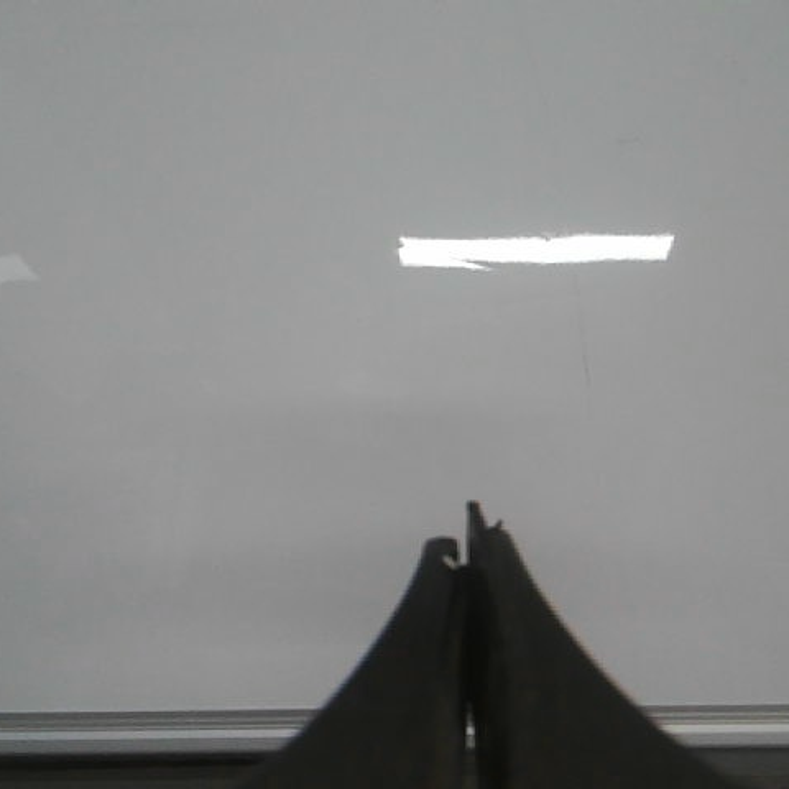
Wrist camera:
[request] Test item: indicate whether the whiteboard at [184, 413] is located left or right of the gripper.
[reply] Left.
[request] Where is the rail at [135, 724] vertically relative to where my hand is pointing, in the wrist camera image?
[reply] Down: 0.207 m.
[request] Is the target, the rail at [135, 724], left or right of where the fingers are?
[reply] Left.
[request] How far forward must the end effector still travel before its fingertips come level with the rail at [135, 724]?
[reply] Roughly 0.192 m.
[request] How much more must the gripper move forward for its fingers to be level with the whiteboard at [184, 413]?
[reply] Roughly 0.227 m.
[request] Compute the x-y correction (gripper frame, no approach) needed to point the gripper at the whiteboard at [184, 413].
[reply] Left: 0.123 m and down: 0.069 m.
